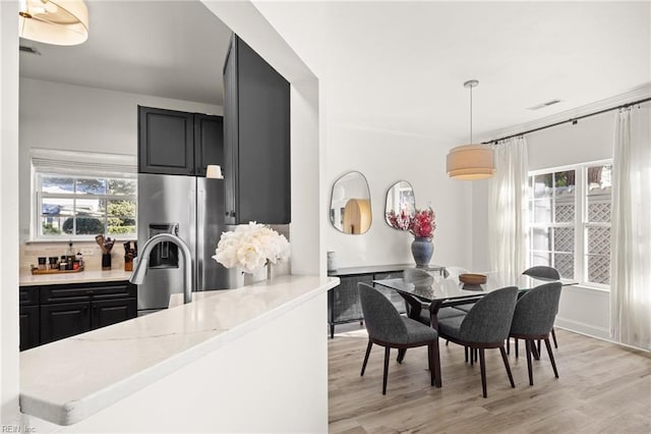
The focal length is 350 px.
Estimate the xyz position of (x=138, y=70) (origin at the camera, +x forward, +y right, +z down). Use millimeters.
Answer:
(3086, -1627, -1272)

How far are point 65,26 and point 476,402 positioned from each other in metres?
3.62

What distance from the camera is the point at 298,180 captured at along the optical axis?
5.65 ft

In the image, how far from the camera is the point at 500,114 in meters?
4.36

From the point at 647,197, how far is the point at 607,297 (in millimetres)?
1175

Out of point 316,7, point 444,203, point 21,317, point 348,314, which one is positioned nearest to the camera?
point 316,7

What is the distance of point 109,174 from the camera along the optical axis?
358 centimetres

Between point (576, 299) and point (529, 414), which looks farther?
point (576, 299)

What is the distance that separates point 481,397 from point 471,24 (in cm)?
264

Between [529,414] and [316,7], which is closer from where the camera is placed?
[316,7]

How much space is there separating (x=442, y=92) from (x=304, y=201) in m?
2.64

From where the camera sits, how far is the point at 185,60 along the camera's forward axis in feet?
9.55

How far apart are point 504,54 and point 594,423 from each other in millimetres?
2693

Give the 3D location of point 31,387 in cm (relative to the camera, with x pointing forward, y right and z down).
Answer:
(51, -42, 24)

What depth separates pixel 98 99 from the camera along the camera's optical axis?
11.4 feet

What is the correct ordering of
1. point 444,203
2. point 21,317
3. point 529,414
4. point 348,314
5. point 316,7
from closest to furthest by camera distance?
1. point 316,7
2. point 529,414
3. point 21,317
4. point 348,314
5. point 444,203

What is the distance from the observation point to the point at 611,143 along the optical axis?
12.7ft

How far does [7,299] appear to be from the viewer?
483mm

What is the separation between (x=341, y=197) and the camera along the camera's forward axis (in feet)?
15.6

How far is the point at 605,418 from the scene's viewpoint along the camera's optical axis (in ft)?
7.69

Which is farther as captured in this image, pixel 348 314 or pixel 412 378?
pixel 348 314

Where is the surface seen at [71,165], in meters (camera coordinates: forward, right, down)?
(3.41, -2.45, -0.50)

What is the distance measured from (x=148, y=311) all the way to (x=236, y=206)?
1.99 metres
